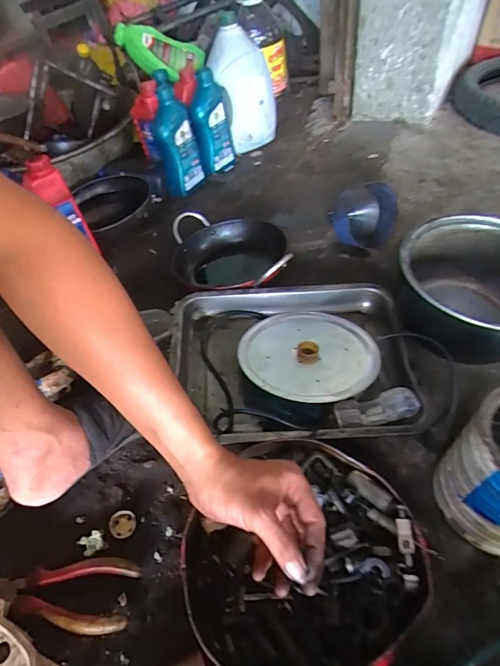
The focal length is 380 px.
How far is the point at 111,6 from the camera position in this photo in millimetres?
1475

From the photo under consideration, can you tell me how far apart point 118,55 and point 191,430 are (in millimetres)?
1389

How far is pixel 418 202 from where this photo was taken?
0.827m

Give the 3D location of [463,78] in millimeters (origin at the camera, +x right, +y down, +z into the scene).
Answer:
(610, -729, 1094)

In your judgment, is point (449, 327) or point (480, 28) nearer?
point (449, 327)

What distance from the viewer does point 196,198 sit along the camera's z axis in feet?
3.291

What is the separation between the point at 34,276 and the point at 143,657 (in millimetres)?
405

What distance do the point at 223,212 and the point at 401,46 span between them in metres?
0.599

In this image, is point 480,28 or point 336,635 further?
point 480,28

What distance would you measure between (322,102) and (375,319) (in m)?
0.965

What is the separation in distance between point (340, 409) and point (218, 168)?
2.621 ft

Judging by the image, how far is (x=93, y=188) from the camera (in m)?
1.004

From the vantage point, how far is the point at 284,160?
104.8cm

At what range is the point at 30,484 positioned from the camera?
17.90 inches

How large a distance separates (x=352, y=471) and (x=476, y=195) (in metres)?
0.719

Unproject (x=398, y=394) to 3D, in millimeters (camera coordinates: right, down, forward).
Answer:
(207, 85, 532)

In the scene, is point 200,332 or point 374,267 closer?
point 200,332

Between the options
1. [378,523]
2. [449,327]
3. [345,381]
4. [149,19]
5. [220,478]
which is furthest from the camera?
[149,19]

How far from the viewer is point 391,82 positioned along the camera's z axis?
3.344 ft

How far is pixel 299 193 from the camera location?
899 mm

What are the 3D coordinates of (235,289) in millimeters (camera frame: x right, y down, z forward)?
(-25, -73, 641)

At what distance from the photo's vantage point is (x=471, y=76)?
3.641 feet

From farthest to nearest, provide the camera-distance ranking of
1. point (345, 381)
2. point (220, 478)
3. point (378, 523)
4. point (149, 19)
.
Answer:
point (149, 19) → point (345, 381) → point (378, 523) → point (220, 478)
